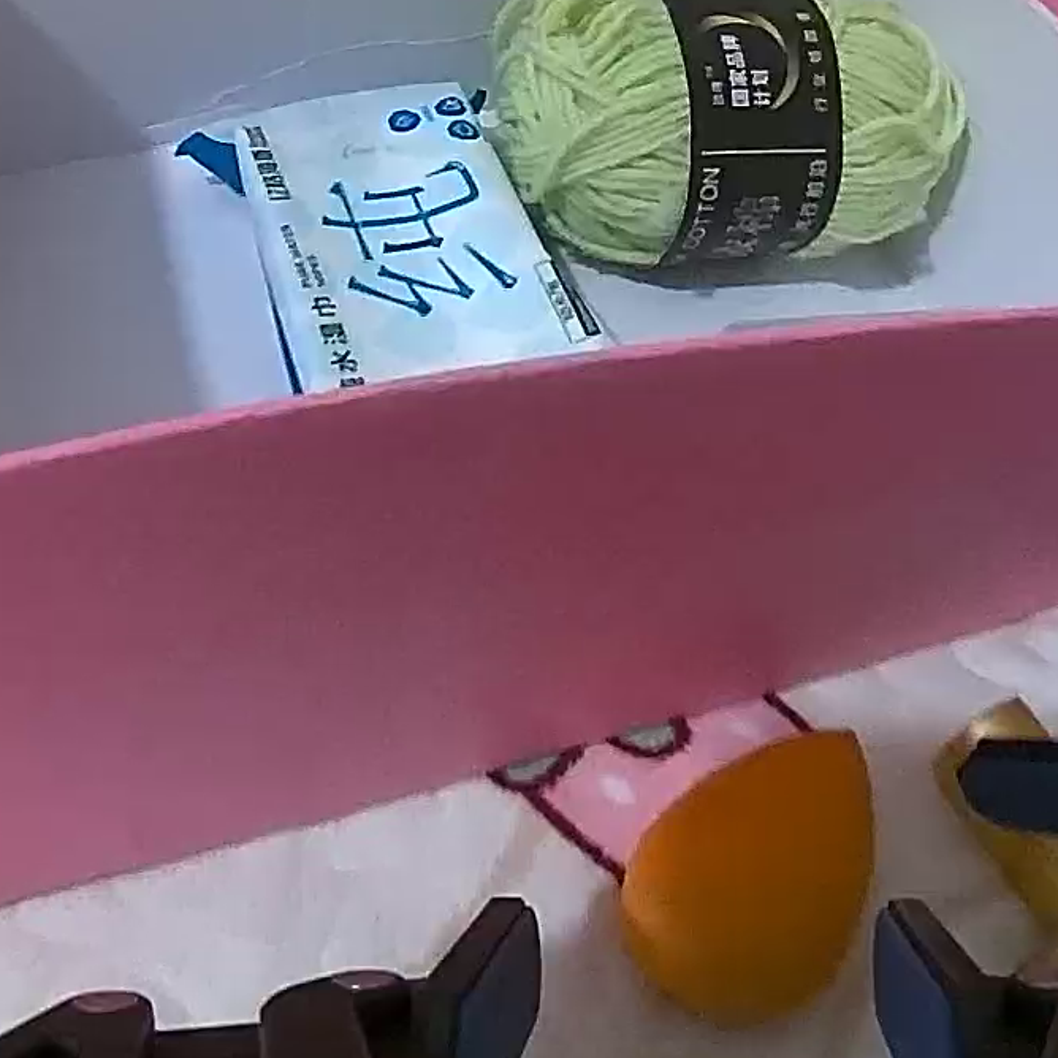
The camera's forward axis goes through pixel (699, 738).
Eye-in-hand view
Q1. Hey, could you tell me where the green yarn ball sits relative to the gripper camera? Give me x, y, z in meters, with the axes defined as x forward, y left, z up.
A1. [0.250, 0.027, 0.152]

Q2. so where's the orange egg-shaped sponge relative to the camera? x, y, z please, in meters, axes x forward, y left, z up.
A2. [0.194, -0.008, -0.031]

